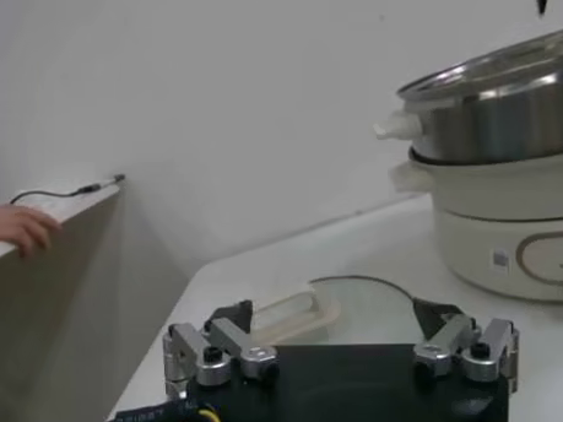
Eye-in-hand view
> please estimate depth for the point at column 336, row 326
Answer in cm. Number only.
45
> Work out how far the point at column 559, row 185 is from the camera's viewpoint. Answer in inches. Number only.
12
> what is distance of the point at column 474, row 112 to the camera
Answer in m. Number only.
0.33
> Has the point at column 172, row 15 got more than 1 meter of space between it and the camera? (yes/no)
No
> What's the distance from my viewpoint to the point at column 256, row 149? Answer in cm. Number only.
77
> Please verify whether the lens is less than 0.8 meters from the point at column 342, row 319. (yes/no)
Yes
